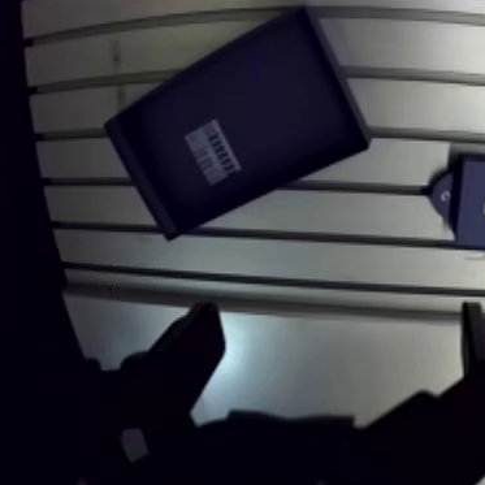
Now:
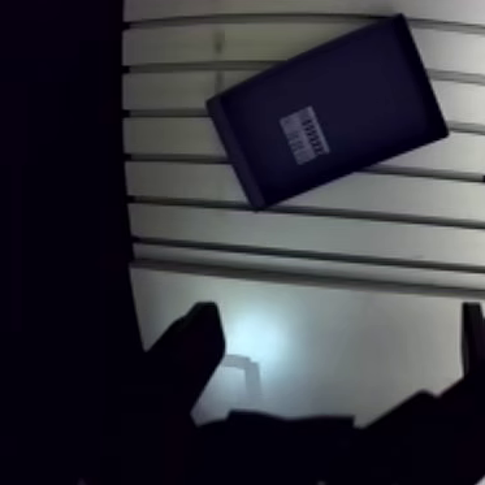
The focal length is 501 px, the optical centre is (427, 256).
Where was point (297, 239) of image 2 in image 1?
[220, 263]
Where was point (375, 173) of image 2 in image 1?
[297, 189]
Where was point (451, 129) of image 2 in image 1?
[377, 136]
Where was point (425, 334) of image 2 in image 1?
[367, 360]
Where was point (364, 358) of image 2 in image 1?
[305, 383]
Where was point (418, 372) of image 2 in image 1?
[363, 397]
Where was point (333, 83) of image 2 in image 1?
[238, 92]
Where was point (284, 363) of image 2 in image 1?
[224, 387]
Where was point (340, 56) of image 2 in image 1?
[243, 59]
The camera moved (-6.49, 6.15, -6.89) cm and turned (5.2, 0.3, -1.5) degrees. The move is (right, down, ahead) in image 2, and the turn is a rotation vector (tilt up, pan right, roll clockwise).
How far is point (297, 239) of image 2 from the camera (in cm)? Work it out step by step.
Same point in image 1: (220, 263)
Lens distortion: too large to triangulate
Depth by eye: about 52.3 cm
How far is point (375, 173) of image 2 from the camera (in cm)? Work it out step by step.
Same point in image 1: (297, 189)
Lens distortion: too large to triangulate
Depth by eye: about 49.9 cm
